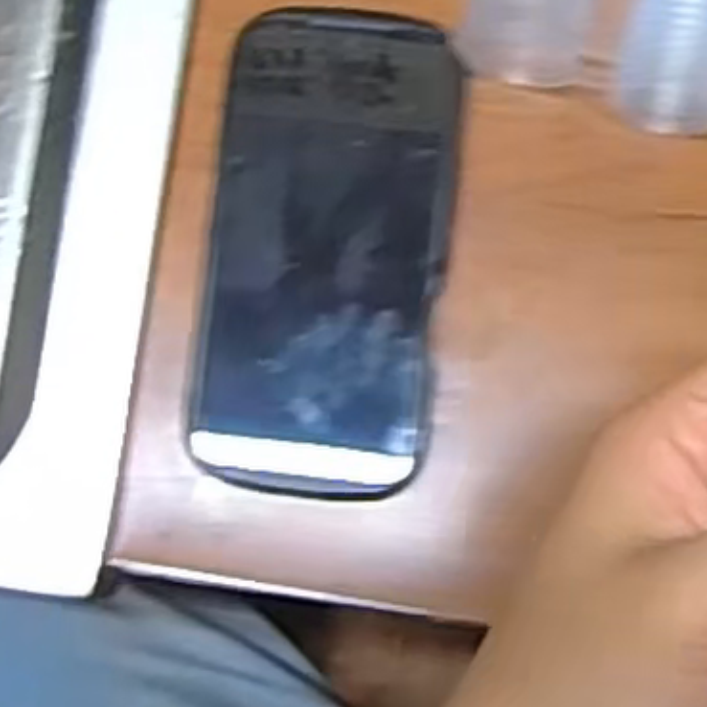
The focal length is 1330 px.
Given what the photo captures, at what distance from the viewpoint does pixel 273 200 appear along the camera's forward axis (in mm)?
451

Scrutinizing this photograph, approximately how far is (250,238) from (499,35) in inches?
4.11

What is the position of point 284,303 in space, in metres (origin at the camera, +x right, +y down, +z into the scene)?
(-0.023, -0.017, 0.445)

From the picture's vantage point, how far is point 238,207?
1.482ft

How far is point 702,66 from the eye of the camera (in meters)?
0.444

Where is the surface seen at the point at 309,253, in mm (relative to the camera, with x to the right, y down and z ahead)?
(-15, -33, 449)

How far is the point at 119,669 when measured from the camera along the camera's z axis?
0.614 meters

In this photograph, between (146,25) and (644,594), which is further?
(146,25)

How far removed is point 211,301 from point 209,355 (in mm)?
18

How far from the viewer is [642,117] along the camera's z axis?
0.452 m

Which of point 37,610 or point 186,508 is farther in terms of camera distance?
point 37,610

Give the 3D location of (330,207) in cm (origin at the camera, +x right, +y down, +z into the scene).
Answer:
(-0.8, -4.9, 45.2)

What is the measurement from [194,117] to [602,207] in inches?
5.71

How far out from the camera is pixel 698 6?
44.2 cm

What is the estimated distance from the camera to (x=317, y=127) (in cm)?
45.6

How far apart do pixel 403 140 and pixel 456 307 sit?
2.31 inches

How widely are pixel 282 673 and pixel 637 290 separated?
0.261 metres

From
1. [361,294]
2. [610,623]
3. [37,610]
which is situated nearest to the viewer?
[610,623]

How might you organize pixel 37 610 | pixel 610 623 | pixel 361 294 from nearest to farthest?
pixel 610 623 < pixel 361 294 < pixel 37 610

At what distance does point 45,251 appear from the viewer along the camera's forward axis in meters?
0.467

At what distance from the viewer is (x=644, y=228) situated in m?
0.476

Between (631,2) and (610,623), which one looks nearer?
(610,623)

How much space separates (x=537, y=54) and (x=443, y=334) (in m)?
0.096
